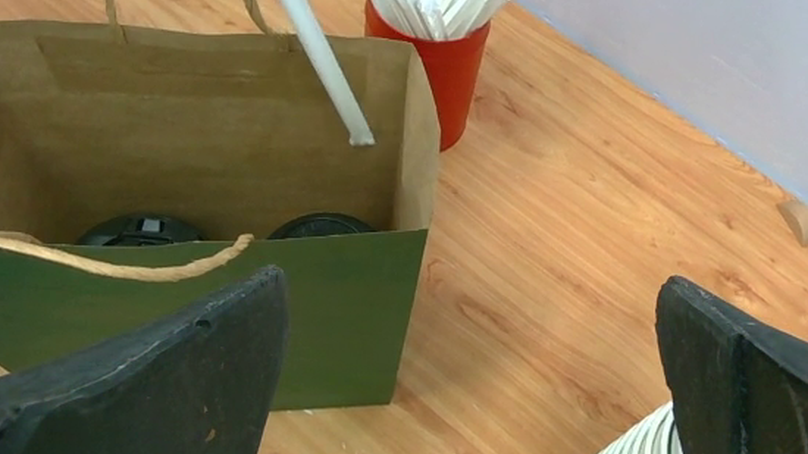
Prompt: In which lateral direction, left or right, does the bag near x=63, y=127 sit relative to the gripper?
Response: Left, as far as I can tell.

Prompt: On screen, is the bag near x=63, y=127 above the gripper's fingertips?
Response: Yes.

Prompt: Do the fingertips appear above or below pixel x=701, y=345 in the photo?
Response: In the photo, the fingertips are above pixel x=701, y=345.

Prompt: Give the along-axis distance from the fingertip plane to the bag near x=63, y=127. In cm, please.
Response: 16.3 centimeters more.

